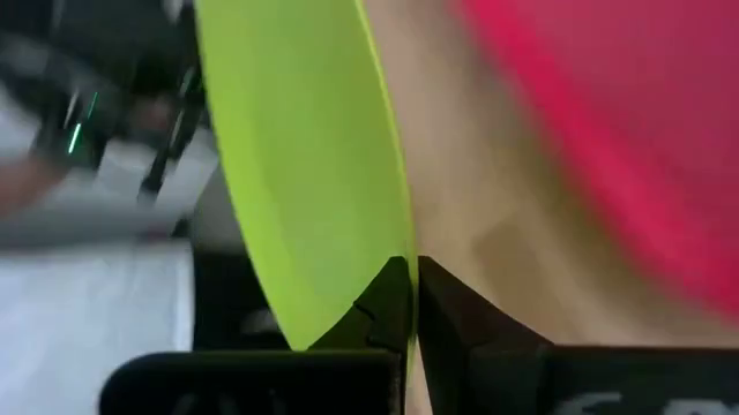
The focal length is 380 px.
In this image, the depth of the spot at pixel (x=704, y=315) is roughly 156 millimeters.
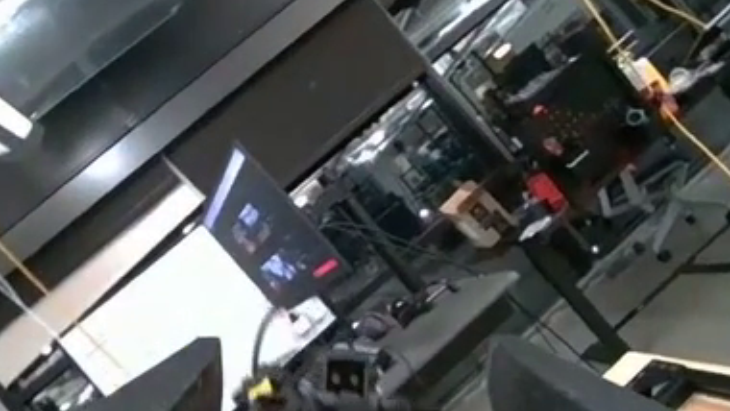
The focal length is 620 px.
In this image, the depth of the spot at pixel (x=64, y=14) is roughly 2874 millimeters.
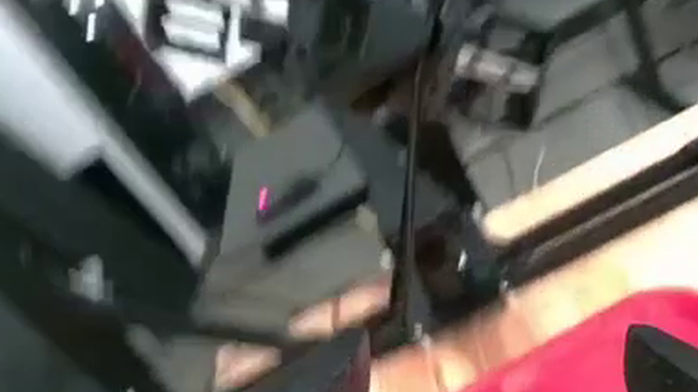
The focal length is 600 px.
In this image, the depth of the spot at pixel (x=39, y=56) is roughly 3414 millimeters.
